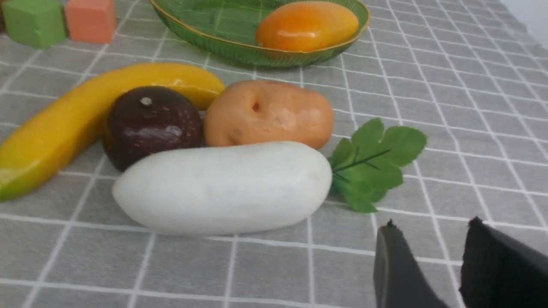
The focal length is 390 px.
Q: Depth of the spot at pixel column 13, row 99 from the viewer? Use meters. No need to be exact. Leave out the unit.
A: 0.30
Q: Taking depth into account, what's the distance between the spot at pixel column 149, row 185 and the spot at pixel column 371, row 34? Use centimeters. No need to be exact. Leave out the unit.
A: 40
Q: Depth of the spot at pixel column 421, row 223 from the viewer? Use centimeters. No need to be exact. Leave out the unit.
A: 28
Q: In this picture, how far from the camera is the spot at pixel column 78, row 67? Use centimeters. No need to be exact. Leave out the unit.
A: 35
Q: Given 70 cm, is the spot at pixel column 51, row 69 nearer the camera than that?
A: Yes.
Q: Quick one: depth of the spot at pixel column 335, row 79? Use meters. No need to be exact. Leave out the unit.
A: 0.41
